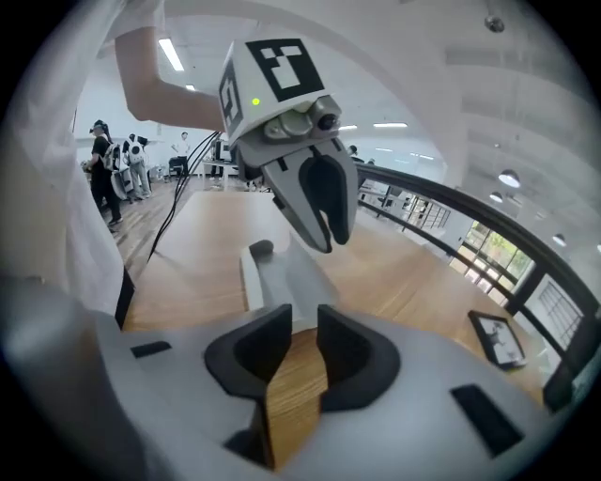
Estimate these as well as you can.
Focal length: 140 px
How far away does the case at (287, 273) sit from the point where this was shot?
1. 106 mm 2. 232 mm 3. 48 mm 4. 509 mm
2
Find the distance between the surface at (209, 244) and the camera.
1. 68 mm 2. 130 mm 3. 250 mm 4. 35 mm
3
Estimate the distance between the camera and the surface at (266, 210).
1. 737 mm 2. 464 mm
2
From the camera's point of view, which is nearer: the surface at (281, 175) or the surface at (352, 178)?
1. the surface at (352, 178) 2. the surface at (281, 175)
2
